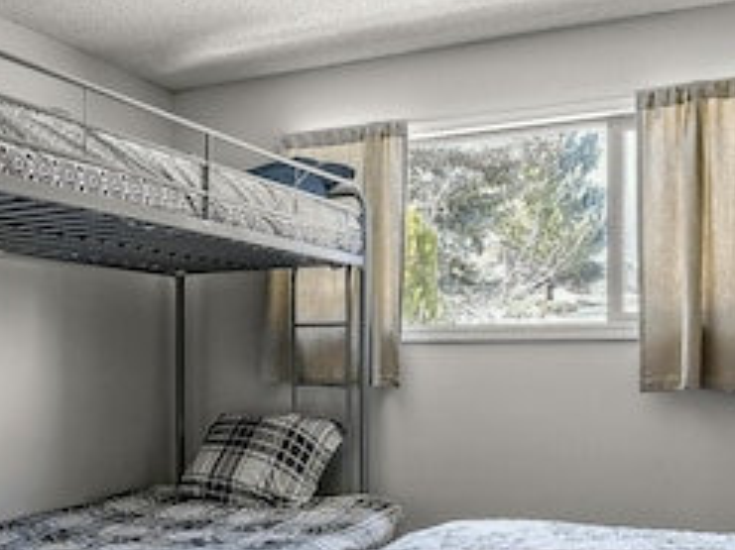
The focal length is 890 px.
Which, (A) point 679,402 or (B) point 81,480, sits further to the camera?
(B) point 81,480

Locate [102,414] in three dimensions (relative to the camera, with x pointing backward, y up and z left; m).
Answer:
(-3.90, -0.62, 1.13)

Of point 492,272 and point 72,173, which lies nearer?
point 72,173

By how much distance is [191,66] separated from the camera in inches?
162

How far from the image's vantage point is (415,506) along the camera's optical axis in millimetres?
3624

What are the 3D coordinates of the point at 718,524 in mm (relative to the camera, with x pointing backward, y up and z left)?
(-3074, -912, -1284)

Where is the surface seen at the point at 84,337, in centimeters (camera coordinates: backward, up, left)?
(-385, -28, 118)

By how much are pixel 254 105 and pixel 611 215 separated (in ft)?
5.58

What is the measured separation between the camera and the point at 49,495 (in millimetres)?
3623

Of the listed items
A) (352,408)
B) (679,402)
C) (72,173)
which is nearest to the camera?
(72,173)

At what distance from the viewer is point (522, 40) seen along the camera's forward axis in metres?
3.64

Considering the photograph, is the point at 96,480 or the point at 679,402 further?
the point at 96,480

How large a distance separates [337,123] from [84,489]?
1.90m

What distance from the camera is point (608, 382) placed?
3.32 metres

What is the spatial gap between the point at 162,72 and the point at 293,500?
79.2 inches

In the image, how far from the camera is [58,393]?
12.2 feet

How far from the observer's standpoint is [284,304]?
396 centimetres

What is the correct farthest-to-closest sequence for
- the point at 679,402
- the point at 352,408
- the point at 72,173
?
the point at 352,408 > the point at 679,402 > the point at 72,173

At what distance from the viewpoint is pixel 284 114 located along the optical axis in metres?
4.11

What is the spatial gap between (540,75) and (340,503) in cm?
185

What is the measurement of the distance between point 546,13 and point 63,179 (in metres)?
1.92

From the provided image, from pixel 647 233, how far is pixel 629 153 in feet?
1.17

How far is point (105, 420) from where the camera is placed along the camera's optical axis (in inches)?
154
